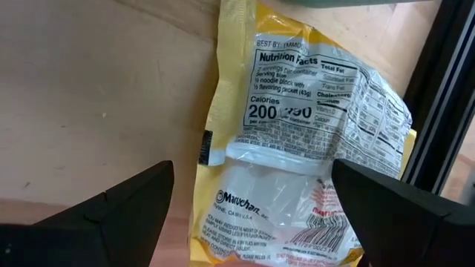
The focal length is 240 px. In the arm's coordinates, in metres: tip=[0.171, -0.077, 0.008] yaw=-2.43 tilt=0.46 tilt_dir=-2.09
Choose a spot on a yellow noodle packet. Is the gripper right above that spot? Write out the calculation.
Yellow noodle packet: at (297, 141)
Spot straight below the gripper: (259, 173)
Offset right in the image: about 0.012 m
Offset up in the image: about 0.016 m
Image right, in the arm's axes = (cos(yaw), sin(yaw)) = (cos(-2.43), sin(-2.43)) = (-0.757, -0.653)
Image up, in the arm's axes = (-sin(yaw), cos(yaw)) = (0.653, -0.757)
Move = offset right * image right + offset up * image up = 0.012 * (-0.757, -0.653) + 0.016 * (0.653, -0.757) = (0.001, -0.020) m
New position = tip + move = (0.171, -0.077) + (0.001, -0.020) = (0.172, -0.097) m
Distance to move = sqrt(0.001^2 + (-0.020)^2) = 0.02002 m
Lined up (within 0.02 m)? 0.02002 >= 0.02, so no
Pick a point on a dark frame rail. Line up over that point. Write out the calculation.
Dark frame rail: at (445, 88)
Spot straight below the gripper: (259, 173)
Offset right in the image: about 0.166 m
Offset up in the image: about 0.036 m
Image right, in the arm's axes = (cos(yaw), sin(yaw)) = (cos(-2.43), sin(-2.43)) = (-0.757, -0.653)
Image up, in the arm's axes = (-sin(yaw), cos(yaw)) = (0.653, -0.757)
Move = offset right * image right + offset up * image up = 0.166 * (-0.757, -0.653) + 0.036 * (0.653, -0.757) = (-0.102, -0.136) m
New position = tip + move = (0.171, -0.077) + (-0.102, -0.136) = (0.069, -0.213) m
Distance to move = sqrt((-0.102)^2 + (-0.136)^2) = 0.170 m
Lined up already (within 0.02 m)? 0.170 >= 0.02, so no
